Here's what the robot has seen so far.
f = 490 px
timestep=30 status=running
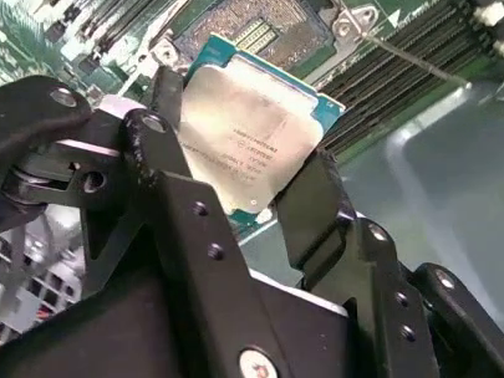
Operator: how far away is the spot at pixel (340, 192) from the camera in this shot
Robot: The camera is separated from the spot at pixel (340, 192) by 0.136 m.
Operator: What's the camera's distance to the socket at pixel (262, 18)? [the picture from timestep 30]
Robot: The z-distance from the camera to the socket at pixel (262, 18) is 0.230 m.
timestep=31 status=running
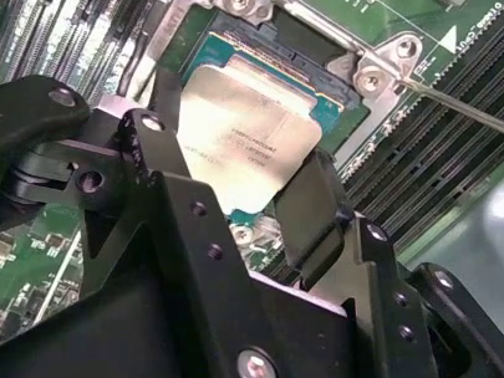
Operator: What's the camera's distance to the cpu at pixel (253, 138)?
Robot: The camera sees the cpu at pixel (253, 138) at a depth of 0.145 m.
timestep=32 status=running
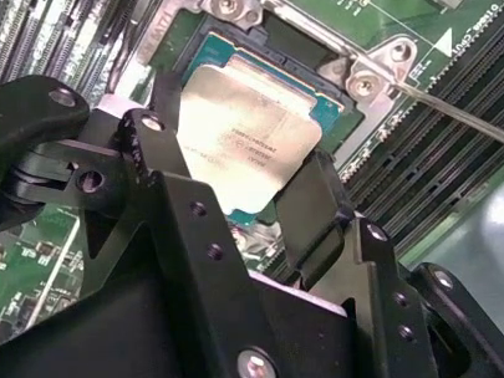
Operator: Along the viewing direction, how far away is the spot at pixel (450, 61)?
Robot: The range from the camera to the spot at pixel (450, 61) is 0.150 m.
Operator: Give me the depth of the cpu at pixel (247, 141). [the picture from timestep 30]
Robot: The range from the camera to the cpu at pixel (247, 141) is 0.145 m.
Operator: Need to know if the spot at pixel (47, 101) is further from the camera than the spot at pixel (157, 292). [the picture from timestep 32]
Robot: yes
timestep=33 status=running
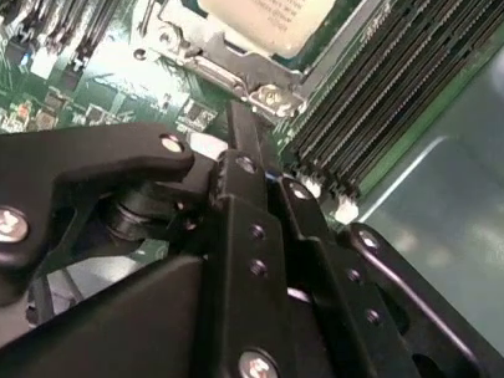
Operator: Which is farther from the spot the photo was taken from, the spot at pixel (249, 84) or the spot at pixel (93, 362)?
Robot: As for the spot at pixel (249, 84) and the spot at pixel (93, 362), the farther away is the spot at pixel (249, 84).
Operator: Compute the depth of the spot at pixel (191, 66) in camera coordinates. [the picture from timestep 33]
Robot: The camera is separated from the spot at pixel (191, 66) by 0.186 m.
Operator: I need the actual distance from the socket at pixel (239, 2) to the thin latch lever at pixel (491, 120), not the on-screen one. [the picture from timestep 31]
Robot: Straight-line distance, the socket at pixel (239, 2) to the thin latch lever at pixel (491, 120): 0.070 m.
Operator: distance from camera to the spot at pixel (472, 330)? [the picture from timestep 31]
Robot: The spot at pixel (472, 330) sits 0.106 m from the camera.
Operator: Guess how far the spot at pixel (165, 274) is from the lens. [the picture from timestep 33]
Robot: The spot at pixel (165, 274) is at a depth of 0.081 m.
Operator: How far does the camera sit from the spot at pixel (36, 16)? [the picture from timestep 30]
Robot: The spot at pixel (36, 16) lies at roughly 0.223 m from the camera.
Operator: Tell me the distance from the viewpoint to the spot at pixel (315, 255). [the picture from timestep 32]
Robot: The spot at pixel (315, 255) has a depth from the camera of 0.127 m.
